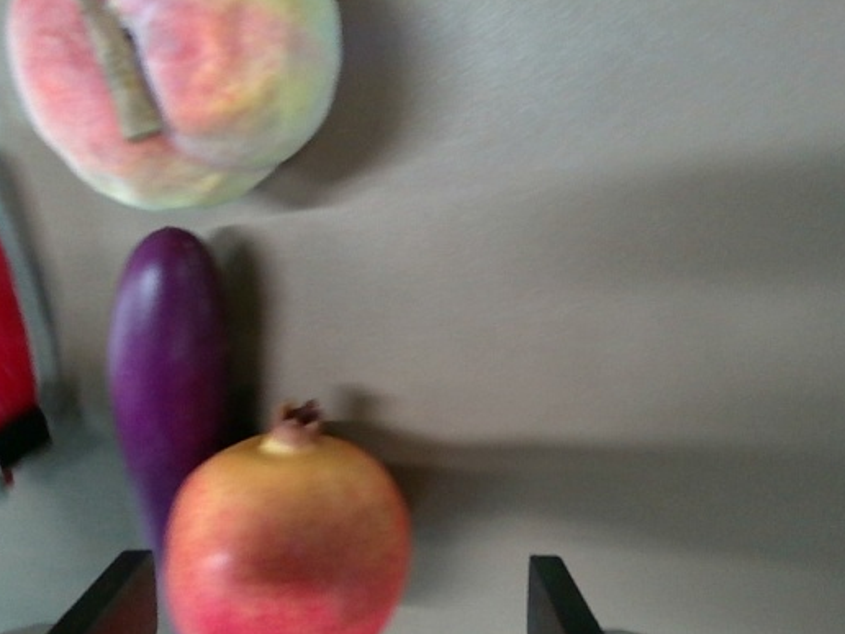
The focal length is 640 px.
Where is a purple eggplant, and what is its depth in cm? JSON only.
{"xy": [167, 372], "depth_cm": 19.8}
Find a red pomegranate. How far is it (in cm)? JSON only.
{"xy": [287, 559], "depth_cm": 16.9}
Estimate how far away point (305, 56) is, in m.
0.14
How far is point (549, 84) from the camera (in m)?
0.17
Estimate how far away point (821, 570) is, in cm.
18.1
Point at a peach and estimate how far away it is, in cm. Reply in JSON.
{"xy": [171, 67], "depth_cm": 13.3}
